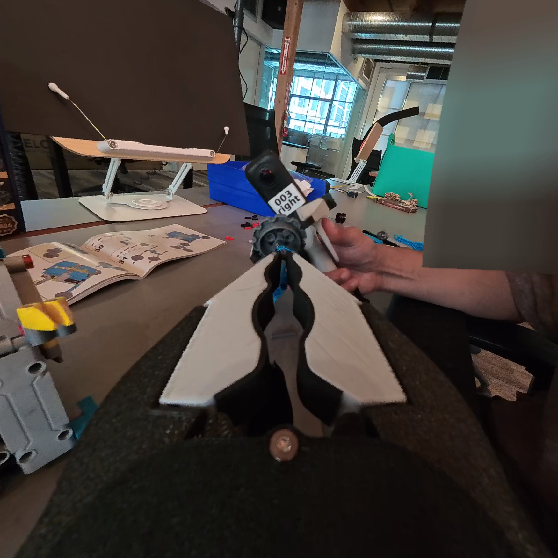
The 3D distance between the blue bin at (236, 188) and the grey table at (147, 320) comes to 50.6 centimetres.
The range from the camera to the white stand at (141, 201) is 58.8 centimetres.
The spot at (43, 68) lies at roughly 36.7 centimetres from the camera.
